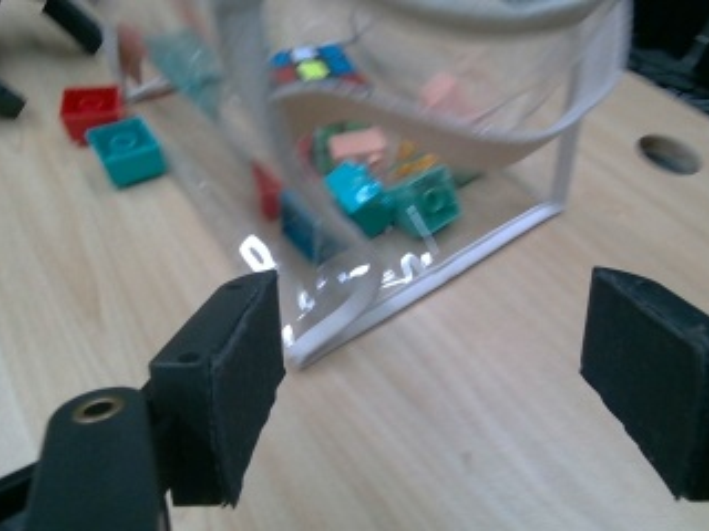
Prompt: Camera-to-point at <586, 388> range? (in centimeters)
Response: 23.0 centimetres

Prompt: Give the range difference of the point at <45, 43> relative to the point at <12, 162>. (in centimeters)
Response: 8.7 centimetres

Prompt: Is the point at <619, 264> located more distant from the camera compared to the point at <399, 443>?
Response: yes

Prompt: What's the distance to the point at <442, 182> from the camera position? (in centimeters)
Response: 28.1 centimetres

Prompt: Measure how far the point at <563, 332> and the point at <619, 264> are from each other. (in centimeters)
Response: 7.0 centimetres

